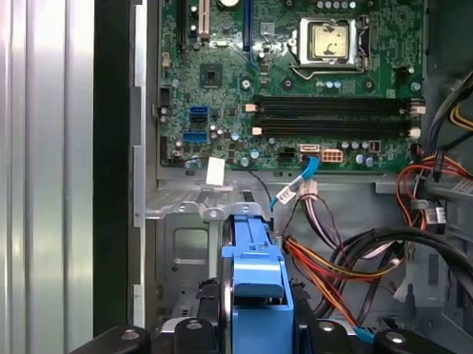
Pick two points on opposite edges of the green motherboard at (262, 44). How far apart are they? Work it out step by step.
Real size ≈ 24.6 cm
Edges: (161, 43), (422, 47)
Size in pixels = √((422 - 161)² + (47 - 43)²) = 261 px
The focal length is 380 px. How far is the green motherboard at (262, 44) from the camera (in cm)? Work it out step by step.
Depth = focal length × real size / size in pixels = 380 × 24.6 / 261 = 35.8 cm
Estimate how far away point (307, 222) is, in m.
0.361
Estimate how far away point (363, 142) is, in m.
0.344
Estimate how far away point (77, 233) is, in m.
0.378
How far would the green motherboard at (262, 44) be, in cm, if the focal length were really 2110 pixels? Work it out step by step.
Depth = focal length × real size / size in pixels = 2110 × 24.6 / 261 = 198.9 cm
